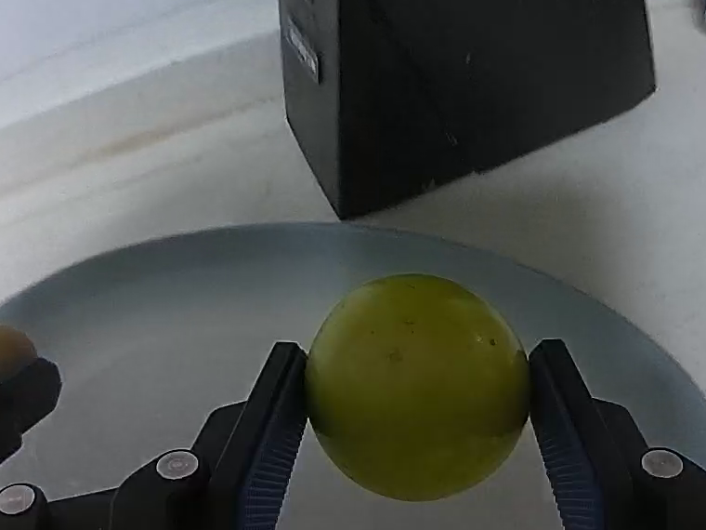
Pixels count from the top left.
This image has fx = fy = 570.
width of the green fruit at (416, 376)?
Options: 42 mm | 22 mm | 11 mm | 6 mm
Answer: 42 mm
